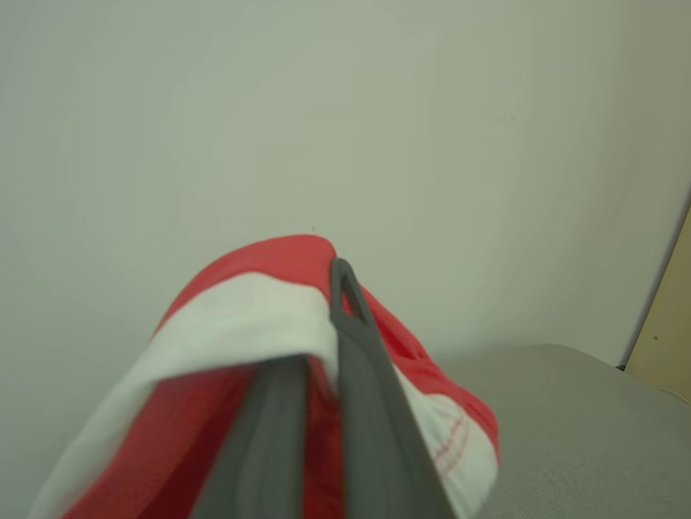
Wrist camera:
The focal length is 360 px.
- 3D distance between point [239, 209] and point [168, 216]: 80 millimeters
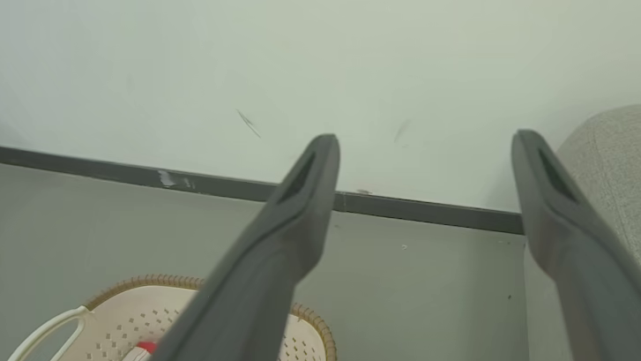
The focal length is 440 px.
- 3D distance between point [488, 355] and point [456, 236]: 199 millimeters
